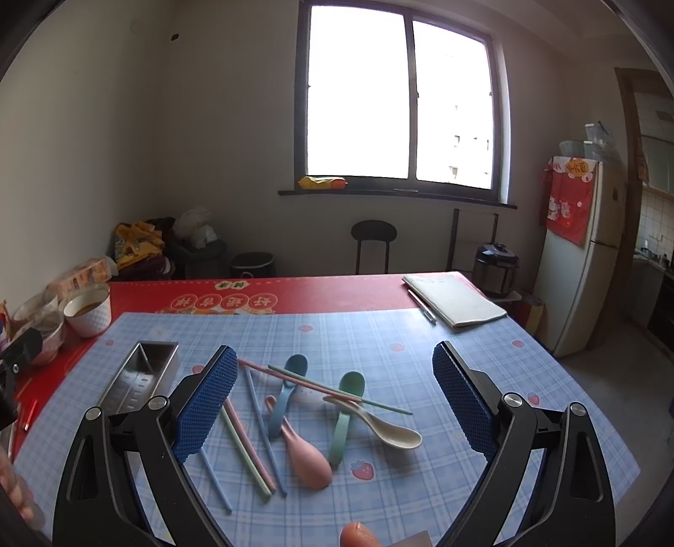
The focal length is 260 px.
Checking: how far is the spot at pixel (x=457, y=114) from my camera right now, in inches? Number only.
52.3
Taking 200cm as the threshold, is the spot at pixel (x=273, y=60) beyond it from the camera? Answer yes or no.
No
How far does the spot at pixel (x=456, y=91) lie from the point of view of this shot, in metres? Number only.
1.260
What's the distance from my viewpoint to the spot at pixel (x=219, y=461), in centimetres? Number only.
23.3
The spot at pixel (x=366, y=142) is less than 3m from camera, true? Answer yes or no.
Yes
